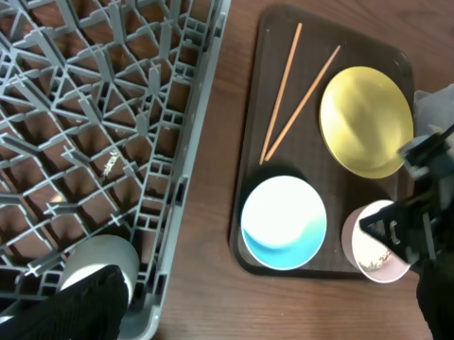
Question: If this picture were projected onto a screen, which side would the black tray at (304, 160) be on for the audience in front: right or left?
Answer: right

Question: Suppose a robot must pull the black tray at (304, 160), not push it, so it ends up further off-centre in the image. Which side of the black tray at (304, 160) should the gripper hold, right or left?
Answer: right

